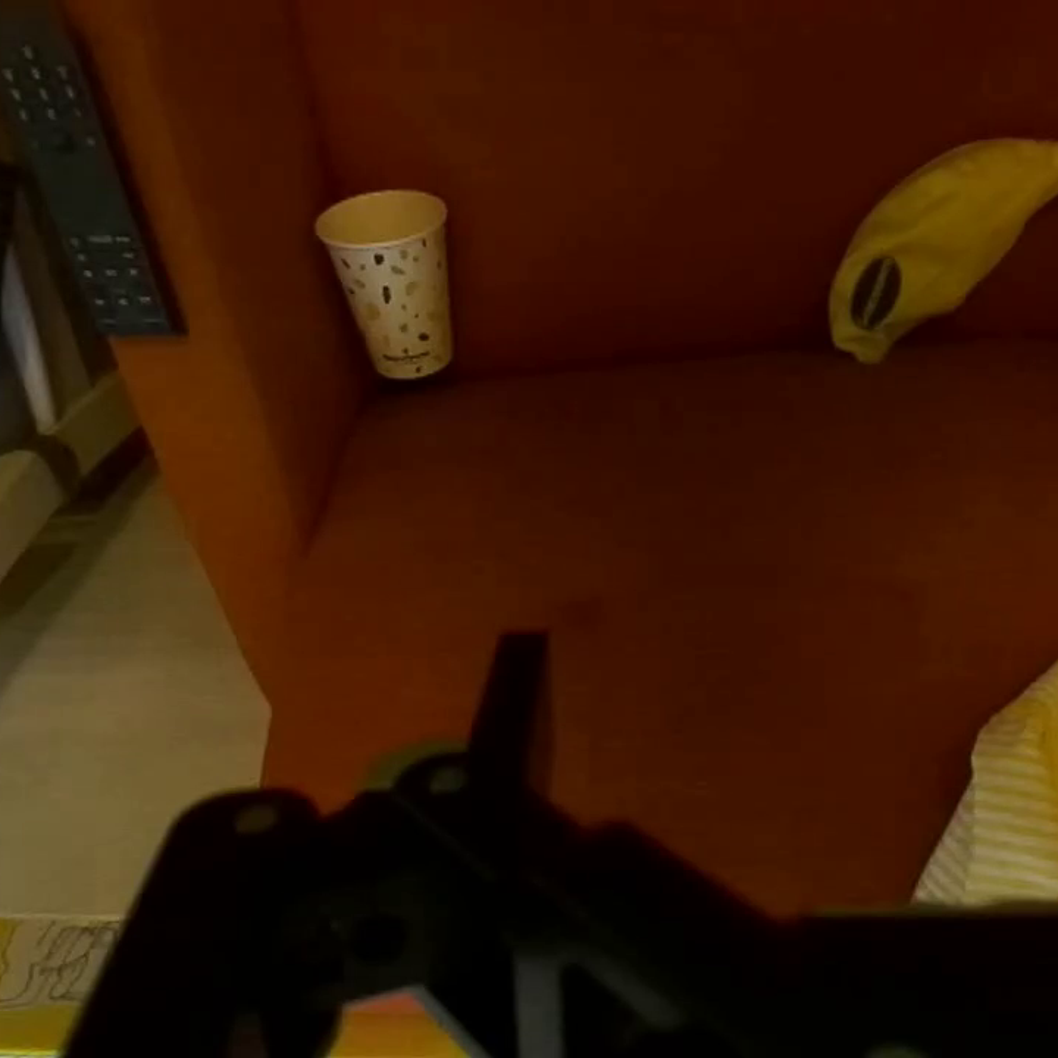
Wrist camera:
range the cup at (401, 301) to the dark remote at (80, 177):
22.6 centimetres
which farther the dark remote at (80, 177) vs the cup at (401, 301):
the cup
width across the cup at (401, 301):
7.2 centimetres
